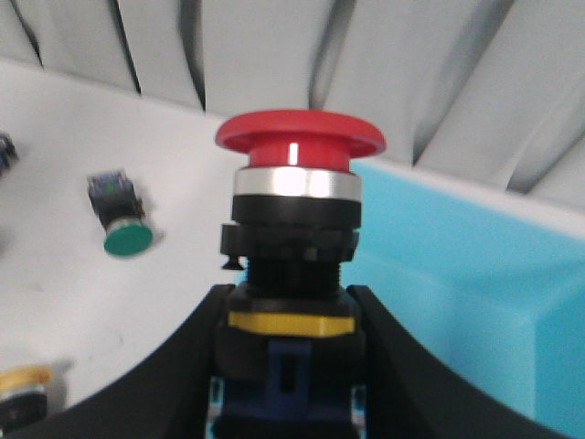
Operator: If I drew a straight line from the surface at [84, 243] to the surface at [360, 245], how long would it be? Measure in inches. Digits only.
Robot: 9.4
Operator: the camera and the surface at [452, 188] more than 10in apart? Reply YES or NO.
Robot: YES
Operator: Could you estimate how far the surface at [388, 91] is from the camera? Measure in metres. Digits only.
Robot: 0.417
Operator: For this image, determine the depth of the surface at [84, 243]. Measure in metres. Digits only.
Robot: 0.386
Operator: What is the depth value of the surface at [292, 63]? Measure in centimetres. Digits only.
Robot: 41.7
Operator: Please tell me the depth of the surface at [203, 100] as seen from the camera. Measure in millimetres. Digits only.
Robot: 508
